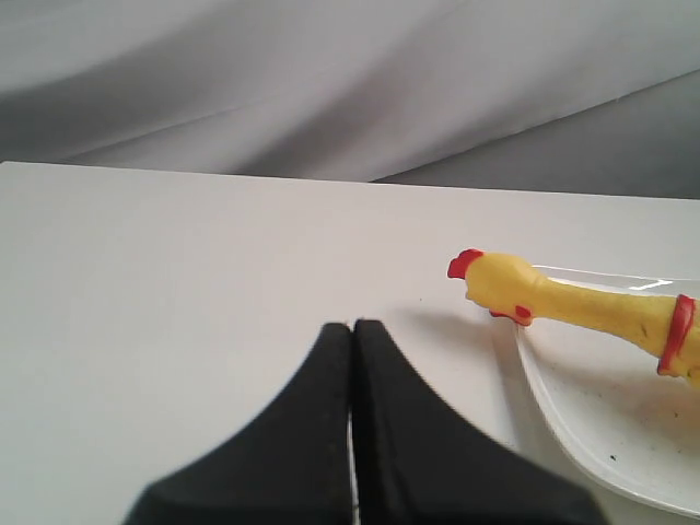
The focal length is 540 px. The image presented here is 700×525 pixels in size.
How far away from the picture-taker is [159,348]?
0.410 metres

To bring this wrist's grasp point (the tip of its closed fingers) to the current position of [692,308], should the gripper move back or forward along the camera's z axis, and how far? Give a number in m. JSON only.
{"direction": "forward", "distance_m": 0.195}

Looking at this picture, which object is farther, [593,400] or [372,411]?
[593,400]

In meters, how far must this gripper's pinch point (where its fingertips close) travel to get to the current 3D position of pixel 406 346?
0.303

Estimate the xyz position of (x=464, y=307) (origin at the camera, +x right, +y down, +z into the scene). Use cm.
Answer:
(9.9, 5.9, 45.7)

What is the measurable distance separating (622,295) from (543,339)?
8.4 centimetres

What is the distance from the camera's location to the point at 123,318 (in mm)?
439

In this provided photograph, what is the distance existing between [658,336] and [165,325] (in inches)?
13.74

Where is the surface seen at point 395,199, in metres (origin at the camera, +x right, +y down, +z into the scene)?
(0.056, -0.046, 0.637)

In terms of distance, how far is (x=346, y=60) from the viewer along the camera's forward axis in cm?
79.6

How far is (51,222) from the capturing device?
1.872ft

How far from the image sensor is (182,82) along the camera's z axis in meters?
0.830

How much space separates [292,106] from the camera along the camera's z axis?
844 mm

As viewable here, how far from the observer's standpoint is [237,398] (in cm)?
36.7

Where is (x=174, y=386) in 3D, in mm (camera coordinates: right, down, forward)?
(-120, 103, 376)

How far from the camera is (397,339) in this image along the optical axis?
42.2cm

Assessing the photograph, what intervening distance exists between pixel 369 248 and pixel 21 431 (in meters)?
0.320

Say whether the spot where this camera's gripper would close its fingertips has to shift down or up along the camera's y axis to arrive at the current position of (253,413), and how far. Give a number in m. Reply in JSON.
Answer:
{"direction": "down", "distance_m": 0.083}

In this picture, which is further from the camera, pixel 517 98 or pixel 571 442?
pixel 517 98

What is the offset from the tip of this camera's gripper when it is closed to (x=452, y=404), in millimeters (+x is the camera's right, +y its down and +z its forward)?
(69, 80, 246)

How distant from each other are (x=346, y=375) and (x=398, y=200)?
21.66 inches

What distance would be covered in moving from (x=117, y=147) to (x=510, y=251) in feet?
2.238

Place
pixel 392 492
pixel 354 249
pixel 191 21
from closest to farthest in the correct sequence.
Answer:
1. pixel 392 492
2. pixel 354 249
3. pixel 191 21

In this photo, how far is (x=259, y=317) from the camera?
44.1 cm

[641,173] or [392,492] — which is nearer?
[392,492]

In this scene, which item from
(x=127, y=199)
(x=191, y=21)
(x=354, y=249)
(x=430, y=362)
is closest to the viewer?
(x=430, y=362)

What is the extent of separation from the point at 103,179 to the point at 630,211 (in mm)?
624
